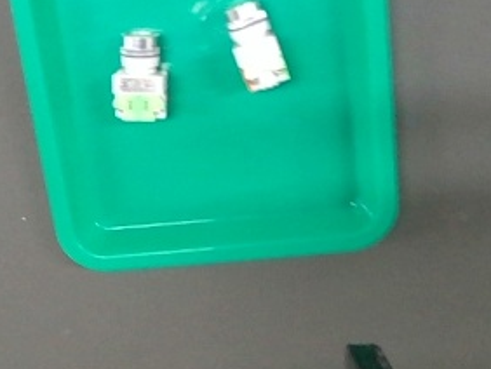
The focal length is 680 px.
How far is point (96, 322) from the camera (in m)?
0.586
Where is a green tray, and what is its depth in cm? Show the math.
Location: (199, 232)
Edges: (22, 65), (388, 6)
Span in the image = sqrt((388 - 22)^2 + (65 - 6)^2) = 371 px
Actual span ≈ 26.6 cm
Distance from the camera = focal length * actual span / span in the image = 680 * 26.6 / 371 = 48.8 cm
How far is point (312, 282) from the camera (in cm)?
55.8
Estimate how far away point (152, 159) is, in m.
0.540
